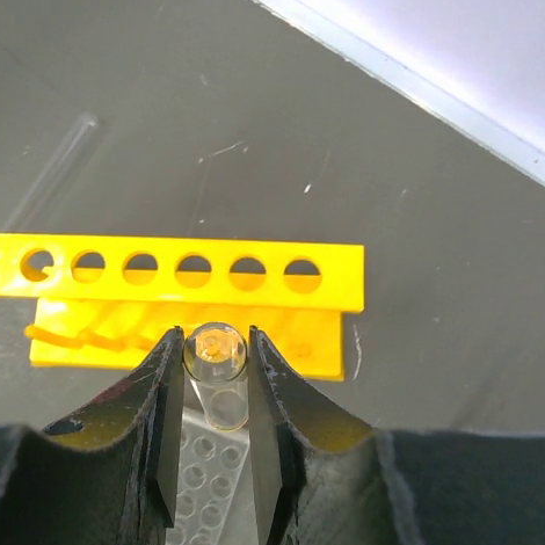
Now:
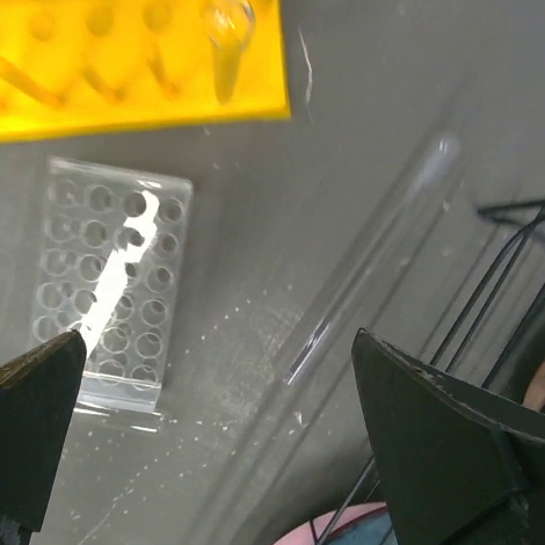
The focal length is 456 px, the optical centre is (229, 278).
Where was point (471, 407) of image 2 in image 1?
on the gripper
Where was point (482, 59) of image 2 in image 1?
[505, 365]
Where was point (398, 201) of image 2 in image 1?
hidden
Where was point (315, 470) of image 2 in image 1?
out of view
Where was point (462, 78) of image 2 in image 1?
[487, 377]
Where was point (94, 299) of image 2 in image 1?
hidden
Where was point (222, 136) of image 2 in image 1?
hidden
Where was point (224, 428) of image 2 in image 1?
out of view
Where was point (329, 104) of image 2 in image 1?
[373, 382]
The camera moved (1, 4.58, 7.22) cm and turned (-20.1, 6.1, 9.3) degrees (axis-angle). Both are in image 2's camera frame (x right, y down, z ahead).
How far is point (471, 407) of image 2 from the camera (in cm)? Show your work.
In image 1: it moves with the camera, so can't triangulate
Depth ≈ 8.4 cm
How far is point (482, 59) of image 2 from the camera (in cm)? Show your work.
In image 1: (505, 365)
Lens distortion: small
With the camera's turn undone = (505, 365) rotated by (20.1, -6.1, -9.3) degrees = (442, 163)
Shift in y = 163 - 59 = 104 px
Pixels from centre = 163 - 278 = -115 px
Depth = (focal length * move down - pixels from centre * move ahead) / shift = (456 * 4.58 - (-115) * 7.22) / 104 = (2088.48 - (-830.3)) / 104 = 2918.78 / 104 = 28.1 cm
